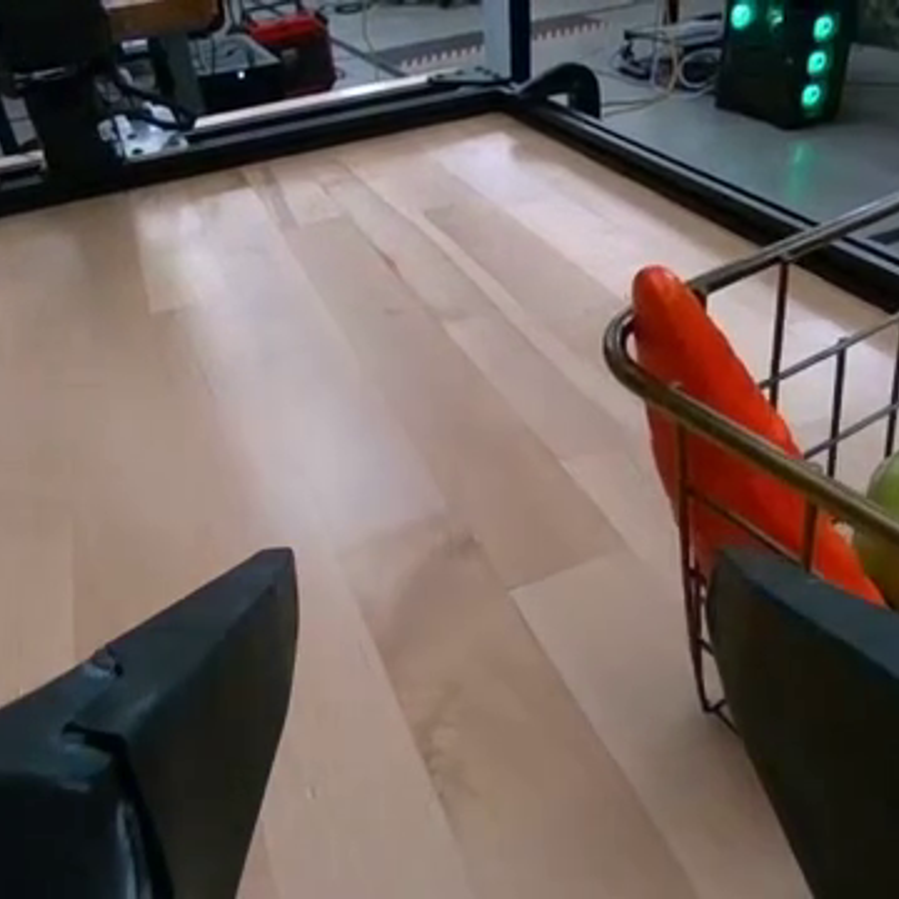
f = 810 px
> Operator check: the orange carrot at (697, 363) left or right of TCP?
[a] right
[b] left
[a] right
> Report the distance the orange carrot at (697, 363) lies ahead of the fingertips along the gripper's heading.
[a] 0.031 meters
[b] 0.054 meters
[b] 0.054 meters
